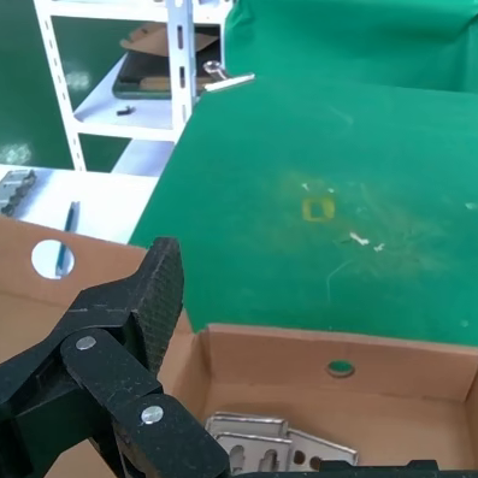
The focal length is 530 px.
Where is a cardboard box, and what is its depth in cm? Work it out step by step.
Position in the image: (409, 409)
Edge pixels: (335, 441), (345, 335)
Apparent size = √((345 − 335)² + (441 − 335)²) = 106 px
Physical size ≈ 6.7 cm
Distance from the camera = focal length × physical size ÷ apparent size = 530 × 6.7 ÷ 106 = 33.5 cm
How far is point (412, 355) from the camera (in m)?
0.327
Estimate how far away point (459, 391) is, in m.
0.345
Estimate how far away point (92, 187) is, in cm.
70.0
